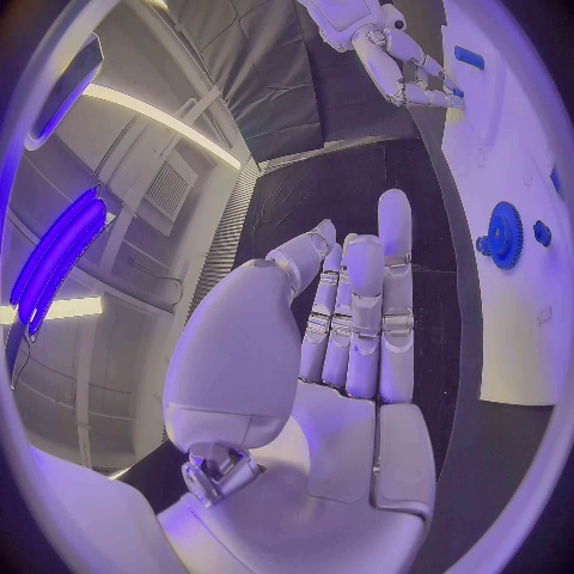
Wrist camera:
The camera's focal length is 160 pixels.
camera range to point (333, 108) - 83.1 centimeters
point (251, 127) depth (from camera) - 106.6 centimeters
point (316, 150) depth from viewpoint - 116.4 centimeters
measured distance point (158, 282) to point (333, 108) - 210.1 centimeters
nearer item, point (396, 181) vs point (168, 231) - Point (396, 181)
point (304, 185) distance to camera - 107.7 centimeters
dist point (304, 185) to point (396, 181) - 61.6 centimeters
